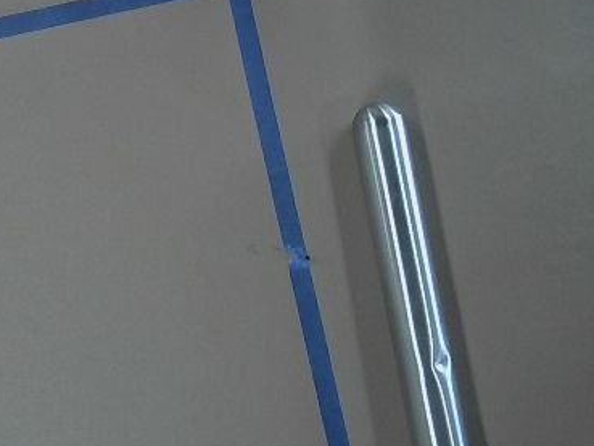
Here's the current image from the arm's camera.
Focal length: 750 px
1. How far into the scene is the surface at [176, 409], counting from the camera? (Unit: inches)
14.0 in
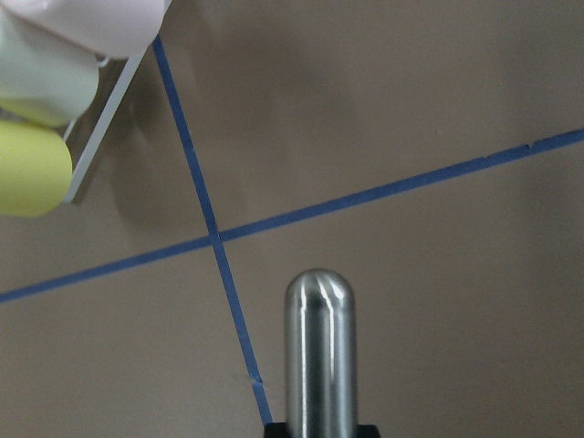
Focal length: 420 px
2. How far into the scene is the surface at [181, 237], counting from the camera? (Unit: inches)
16.1 in
